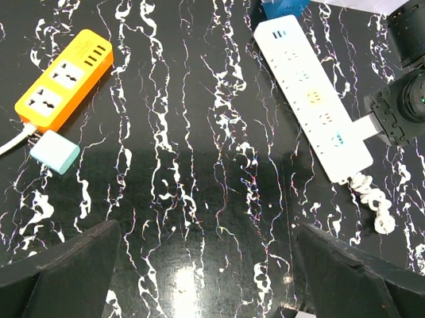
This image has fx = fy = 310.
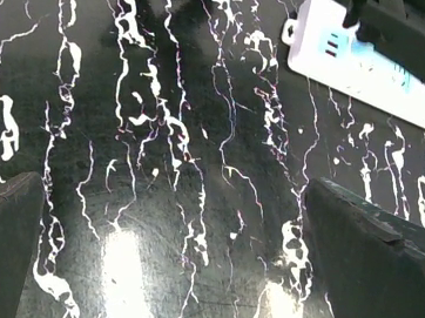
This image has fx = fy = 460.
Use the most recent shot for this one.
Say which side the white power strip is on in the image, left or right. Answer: Right.
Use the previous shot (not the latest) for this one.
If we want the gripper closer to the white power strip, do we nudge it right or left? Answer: Right.
